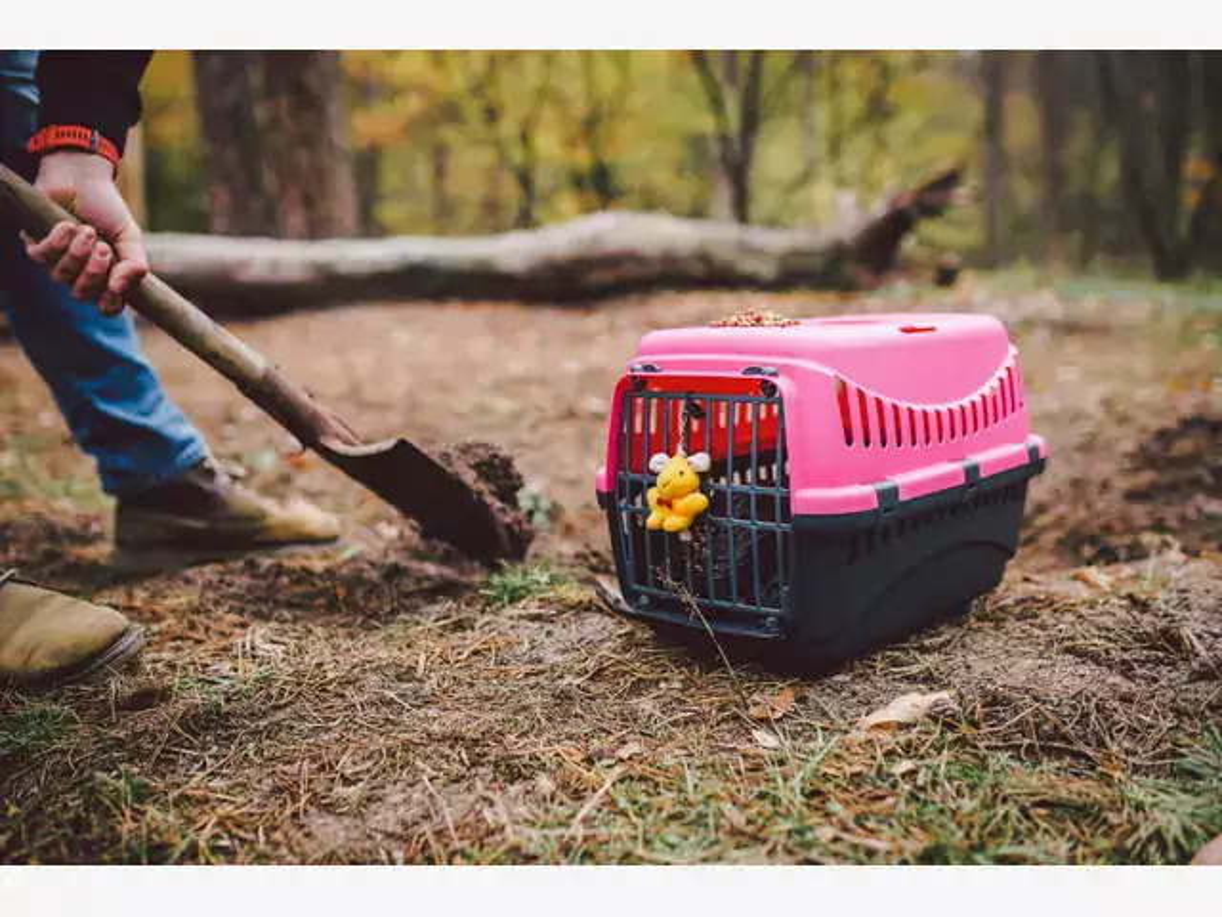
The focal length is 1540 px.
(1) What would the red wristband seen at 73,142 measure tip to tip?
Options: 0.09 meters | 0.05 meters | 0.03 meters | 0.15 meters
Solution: 0.09 meters
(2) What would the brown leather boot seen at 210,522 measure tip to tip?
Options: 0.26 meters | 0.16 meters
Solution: 0.26 meters
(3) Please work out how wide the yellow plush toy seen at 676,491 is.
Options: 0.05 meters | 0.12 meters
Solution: 0.05 meters
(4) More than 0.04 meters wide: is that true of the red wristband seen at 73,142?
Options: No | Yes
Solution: No
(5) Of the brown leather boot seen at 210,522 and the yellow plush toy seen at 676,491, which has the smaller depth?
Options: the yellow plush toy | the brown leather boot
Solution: the yellow plush toy
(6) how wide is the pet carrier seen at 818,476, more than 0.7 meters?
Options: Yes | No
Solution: No
